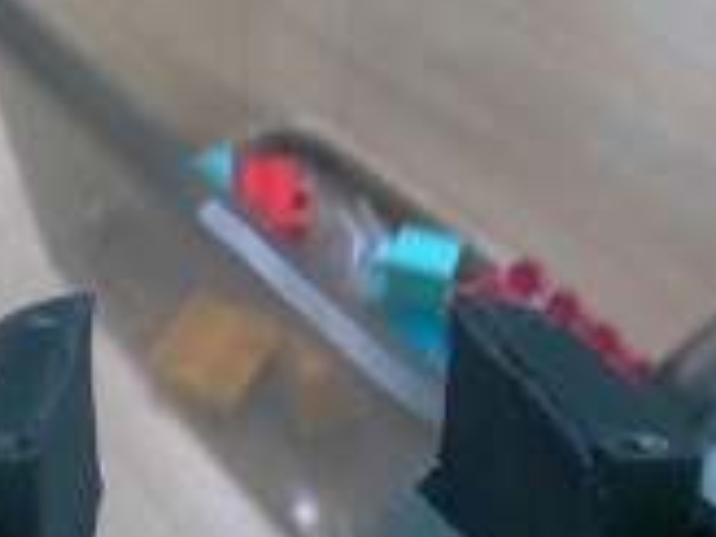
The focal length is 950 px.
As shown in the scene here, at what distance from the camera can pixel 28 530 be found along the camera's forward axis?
0.224 ft

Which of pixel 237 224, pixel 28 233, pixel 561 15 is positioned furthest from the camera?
pixel 28 233

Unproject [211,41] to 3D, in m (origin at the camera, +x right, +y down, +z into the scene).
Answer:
(-0.055, -0.084, 0.350)

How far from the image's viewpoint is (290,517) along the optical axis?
0.879ft

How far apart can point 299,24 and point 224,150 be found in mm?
56

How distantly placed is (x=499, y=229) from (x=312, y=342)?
0.207 metres

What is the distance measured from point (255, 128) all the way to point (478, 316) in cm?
29.8

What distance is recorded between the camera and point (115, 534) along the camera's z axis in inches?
10.20

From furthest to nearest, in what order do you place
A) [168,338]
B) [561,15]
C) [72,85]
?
[561,15] → [168,338] → [72,85]

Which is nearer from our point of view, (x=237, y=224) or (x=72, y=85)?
(x=237, y=224)

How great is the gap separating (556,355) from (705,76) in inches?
7.99

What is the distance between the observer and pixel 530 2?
301 mm

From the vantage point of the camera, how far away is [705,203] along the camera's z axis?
0.286 metres

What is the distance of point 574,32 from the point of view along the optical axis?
11.64 inches

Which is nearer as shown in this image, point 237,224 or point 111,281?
point 237,224

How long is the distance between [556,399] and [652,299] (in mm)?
246

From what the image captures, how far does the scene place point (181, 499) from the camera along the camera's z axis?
0.882ft

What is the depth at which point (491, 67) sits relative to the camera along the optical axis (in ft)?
1.059

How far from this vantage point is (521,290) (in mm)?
317

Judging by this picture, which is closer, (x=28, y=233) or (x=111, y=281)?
(x=111, y=281)

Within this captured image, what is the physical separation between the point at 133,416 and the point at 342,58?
0.527 feet

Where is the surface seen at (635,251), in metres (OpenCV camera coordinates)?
(0.084, -0.005, 0.314)

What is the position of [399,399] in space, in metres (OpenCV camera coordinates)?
(0.006, 0.019, 0.141)
